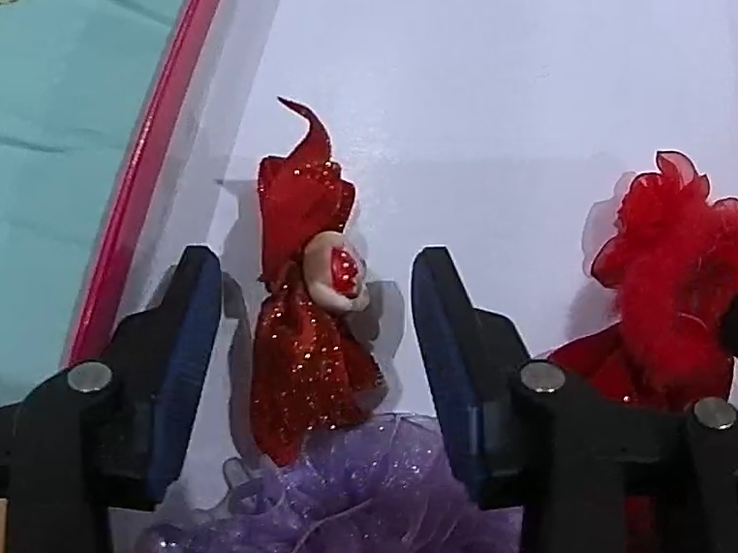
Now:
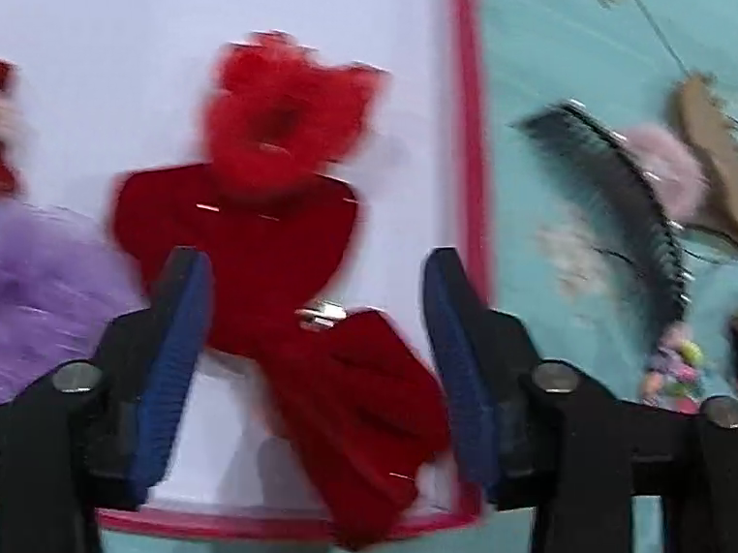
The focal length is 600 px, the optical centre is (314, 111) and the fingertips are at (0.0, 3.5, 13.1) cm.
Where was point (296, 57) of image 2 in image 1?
[700, 191]
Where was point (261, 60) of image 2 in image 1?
[672, 197]
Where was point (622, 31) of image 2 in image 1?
out of view
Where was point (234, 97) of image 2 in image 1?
[650, 250]
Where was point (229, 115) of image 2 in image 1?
[648, 276]
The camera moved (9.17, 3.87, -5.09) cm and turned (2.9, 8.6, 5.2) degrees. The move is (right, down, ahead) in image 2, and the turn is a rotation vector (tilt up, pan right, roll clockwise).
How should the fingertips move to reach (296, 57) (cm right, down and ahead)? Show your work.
Match in image 1: (700, 191)
Lens distortion: too large to triangulate
Estimated depth ≈ 19.0 cm
Right of the camera = (x − centre x) × depth ÷ focal length = (296 − 314) × 19.0 ÷ 600 = -0.6 cm
Down from the camera = (y − centre y) × depth ÷ focal length = (57 − 111) × 19.0 ÷ 600 = -1.7 cm
Offset = (right, down, depth) − fingertips = (-0.6, -1.7, 19.0) − (0.0, 3.5, 13.1) = (-0.6, -5.2, 5.9) cm
Is that point where the fingertips would close? no
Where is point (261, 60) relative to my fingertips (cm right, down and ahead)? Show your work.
Match in image 1: (672, 197)
Lens distortion: too large to triangulate
Estimated depth ≈ 18.9 cm
Right of the camera = (x − centre x) × depth ÷ focal length = (261 − 314) × 18.9 ÷ 600 = -1.7 cm
Down from the camera = (y − centre y) × depth ÷ focal length = (60 − 111) × 18.9 ÷ 600 = -1.6 cm
Offset = (right, down, depth) − fingertips = (-1.7, -1.6, 18.9) − (0.0, 3.5, 13.1) = (-1.7, -5.1, 5.8) cm
Is that point where the fingertips would close? no
